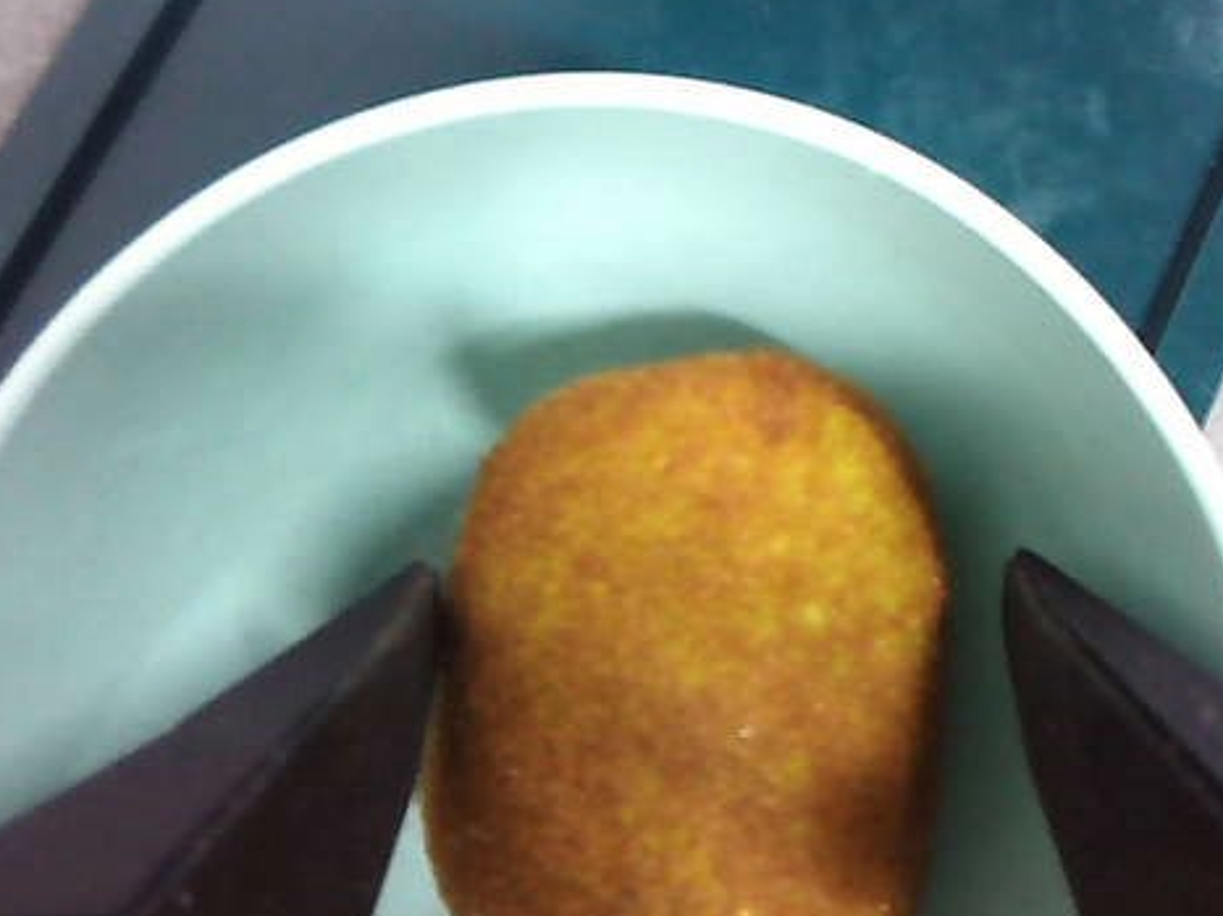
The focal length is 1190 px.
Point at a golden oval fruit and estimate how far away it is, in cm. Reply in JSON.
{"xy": [694, 633], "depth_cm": 11.7}
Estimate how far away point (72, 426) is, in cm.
10.9
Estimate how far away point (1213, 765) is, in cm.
8.1
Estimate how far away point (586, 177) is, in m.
0.123
